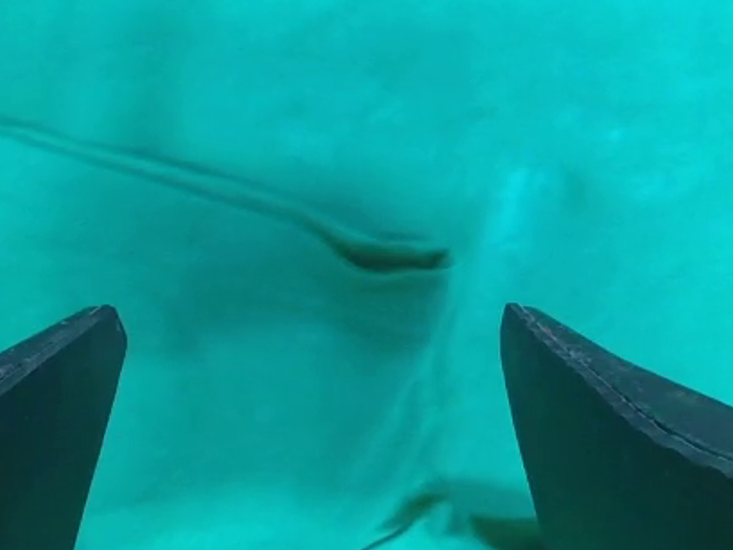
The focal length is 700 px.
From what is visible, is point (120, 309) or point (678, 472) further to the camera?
point (120, 309)

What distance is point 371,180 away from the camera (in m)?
0.186

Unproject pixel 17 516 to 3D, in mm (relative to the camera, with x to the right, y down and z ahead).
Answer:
(-51, 35, 101)

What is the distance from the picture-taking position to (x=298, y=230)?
0.187 metres

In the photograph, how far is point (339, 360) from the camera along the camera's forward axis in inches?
7.75

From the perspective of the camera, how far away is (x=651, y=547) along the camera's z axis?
0.083 meters

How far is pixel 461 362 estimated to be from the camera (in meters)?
0.200

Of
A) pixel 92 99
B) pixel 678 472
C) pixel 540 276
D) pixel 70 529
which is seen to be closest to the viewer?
pixel 678 472

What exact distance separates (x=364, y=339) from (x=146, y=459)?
0.071 meters

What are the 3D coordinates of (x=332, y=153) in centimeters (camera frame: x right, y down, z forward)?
(-0.9, -3.2, 18.3)

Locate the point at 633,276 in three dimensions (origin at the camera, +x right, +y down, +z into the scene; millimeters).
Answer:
(74, 0, 198)

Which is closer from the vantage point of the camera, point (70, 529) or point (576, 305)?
point (70, 529)

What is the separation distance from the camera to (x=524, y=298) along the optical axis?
0.647 ft

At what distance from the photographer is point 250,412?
198mm

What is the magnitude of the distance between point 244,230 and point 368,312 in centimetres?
4.1

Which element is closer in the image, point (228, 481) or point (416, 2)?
point (416, 2)

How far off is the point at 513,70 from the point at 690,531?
0.442 feet

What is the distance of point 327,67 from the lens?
0.584ft

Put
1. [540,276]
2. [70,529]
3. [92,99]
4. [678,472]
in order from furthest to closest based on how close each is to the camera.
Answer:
1. [540,276]
2. [92,99]
3. [70,529]
4. [678,472]

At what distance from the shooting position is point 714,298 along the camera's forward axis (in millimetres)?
202

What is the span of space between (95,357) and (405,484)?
108 mm

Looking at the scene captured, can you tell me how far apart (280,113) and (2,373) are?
101mm

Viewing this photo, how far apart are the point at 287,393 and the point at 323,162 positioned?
0.065 meters
